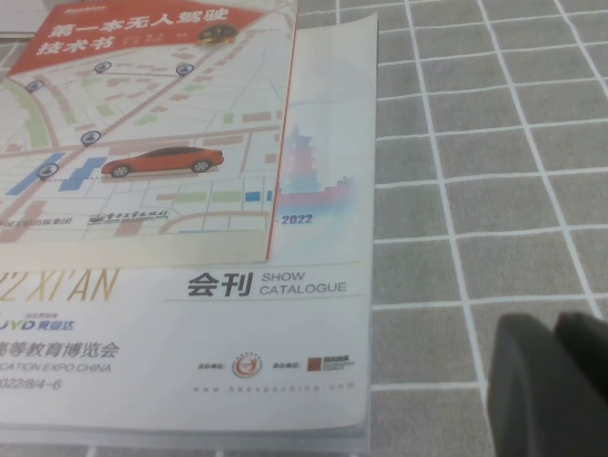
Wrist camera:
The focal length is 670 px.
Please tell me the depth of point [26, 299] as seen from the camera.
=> It's 29.6 cm away.
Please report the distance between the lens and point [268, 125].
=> Its depth is about 35.7 cm.
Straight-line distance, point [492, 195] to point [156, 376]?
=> Around 16.5 cm.
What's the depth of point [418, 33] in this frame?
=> Approximately 42.0 cm.
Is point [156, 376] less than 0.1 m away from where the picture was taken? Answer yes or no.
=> No.
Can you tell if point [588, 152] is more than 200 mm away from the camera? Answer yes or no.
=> Yes.
